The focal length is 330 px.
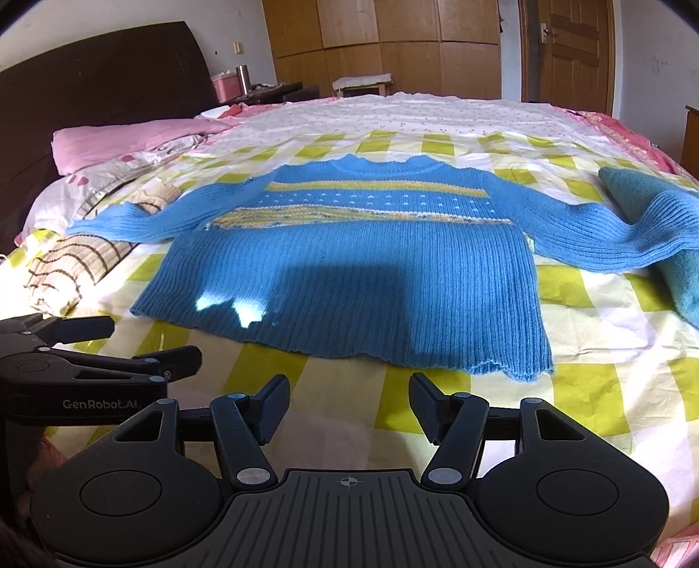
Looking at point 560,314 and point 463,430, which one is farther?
point 560,314

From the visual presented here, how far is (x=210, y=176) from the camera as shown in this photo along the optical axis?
0.539m

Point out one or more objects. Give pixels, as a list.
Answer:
- teal folded cloth (655, 227)

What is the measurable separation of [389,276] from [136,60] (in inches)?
60.37

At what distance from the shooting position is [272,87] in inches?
59.25

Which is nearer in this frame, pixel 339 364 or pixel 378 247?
pixel 339 364

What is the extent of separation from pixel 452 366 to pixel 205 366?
179mm

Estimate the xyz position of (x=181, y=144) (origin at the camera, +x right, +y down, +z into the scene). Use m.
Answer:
(-0.551, -0.511, 0.871)

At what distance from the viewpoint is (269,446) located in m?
0.176

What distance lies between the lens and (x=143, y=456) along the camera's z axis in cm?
5.3

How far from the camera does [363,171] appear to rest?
0.424 m

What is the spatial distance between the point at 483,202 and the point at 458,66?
2182 millimetres

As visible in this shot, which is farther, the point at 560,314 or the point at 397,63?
the point at 397,63

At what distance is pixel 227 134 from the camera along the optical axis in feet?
3.139

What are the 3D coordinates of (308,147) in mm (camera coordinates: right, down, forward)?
(-81, -302, 583)

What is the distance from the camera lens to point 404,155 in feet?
1.592

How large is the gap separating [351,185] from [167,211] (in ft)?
0.853

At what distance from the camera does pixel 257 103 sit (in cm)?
140.1
